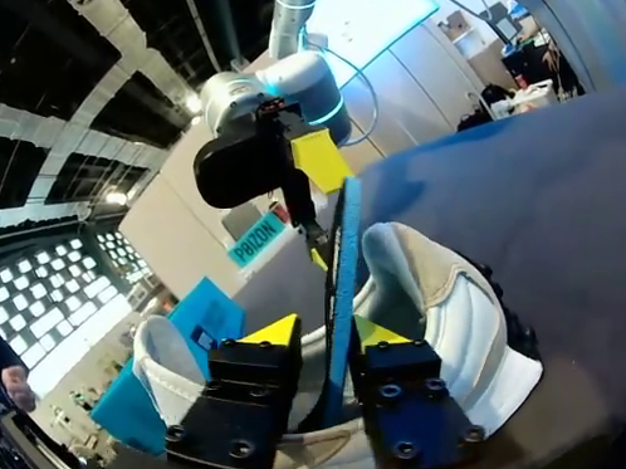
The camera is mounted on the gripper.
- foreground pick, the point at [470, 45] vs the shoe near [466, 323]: shoe near [466, 323]
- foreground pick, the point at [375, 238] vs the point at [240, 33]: point at [375, 238]
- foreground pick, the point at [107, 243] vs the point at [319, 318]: point at [319, 318]
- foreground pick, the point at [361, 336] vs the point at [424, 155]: point at [361, 336]
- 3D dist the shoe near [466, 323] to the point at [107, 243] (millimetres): 8885
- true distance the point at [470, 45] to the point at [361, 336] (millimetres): 3303
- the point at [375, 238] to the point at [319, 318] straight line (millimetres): 266
